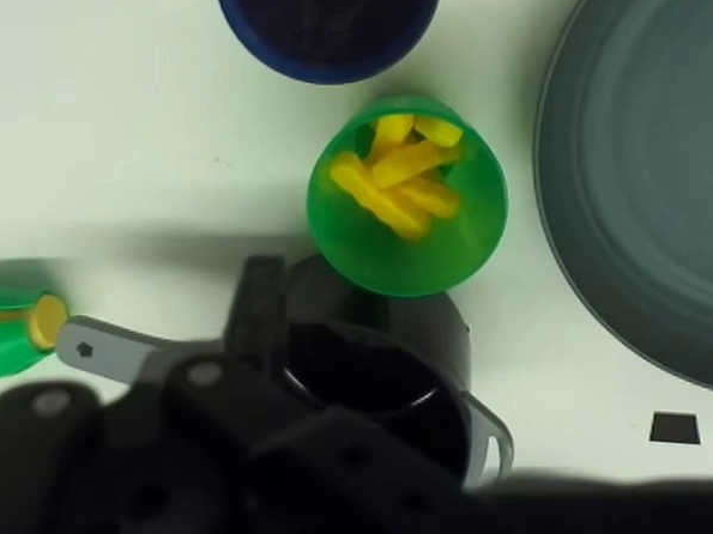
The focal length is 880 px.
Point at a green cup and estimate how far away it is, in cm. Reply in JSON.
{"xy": [394, 267], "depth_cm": 35.9}
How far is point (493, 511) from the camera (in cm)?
8.5
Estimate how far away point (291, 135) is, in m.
0.413
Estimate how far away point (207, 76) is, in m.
0.406
